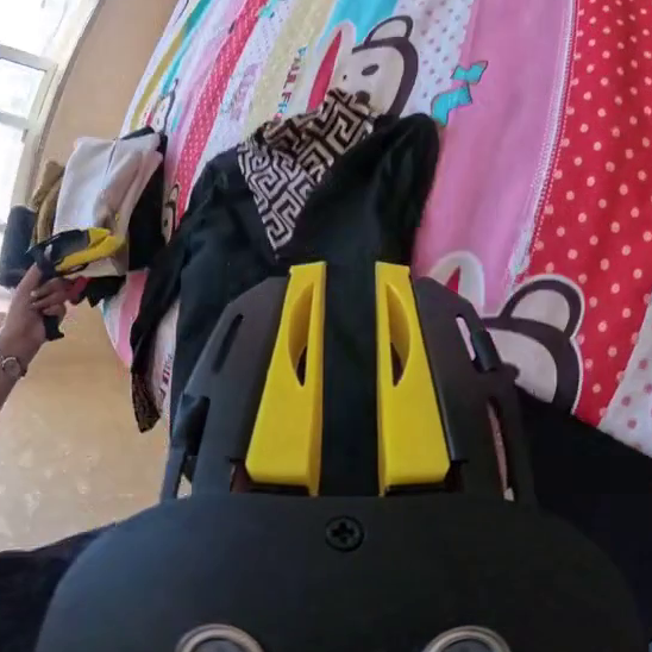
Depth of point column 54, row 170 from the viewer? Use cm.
56.6

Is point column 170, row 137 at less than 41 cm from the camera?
No.

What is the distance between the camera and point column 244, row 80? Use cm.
42.3

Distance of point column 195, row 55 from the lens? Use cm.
54.7

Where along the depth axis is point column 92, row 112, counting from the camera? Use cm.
93.4

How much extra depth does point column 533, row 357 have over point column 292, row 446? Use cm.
14.3

